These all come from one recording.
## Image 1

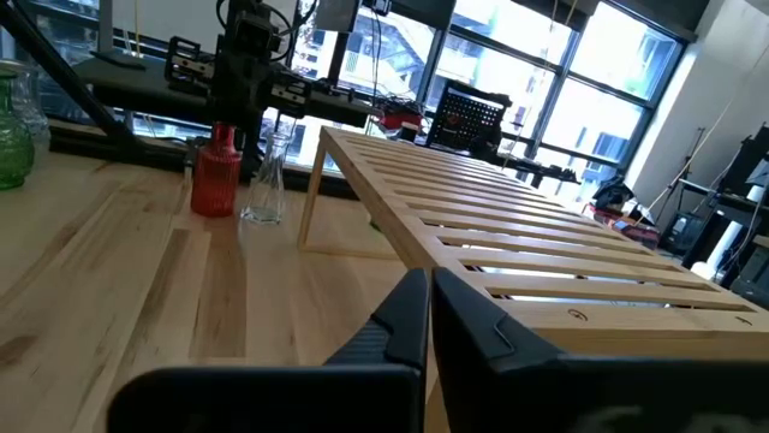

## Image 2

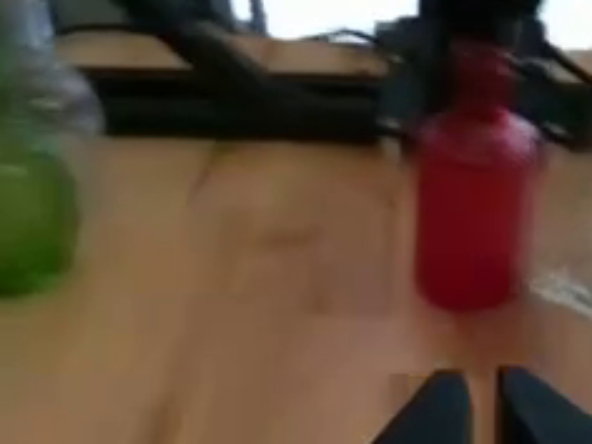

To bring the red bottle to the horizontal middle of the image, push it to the left.
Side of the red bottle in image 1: left.
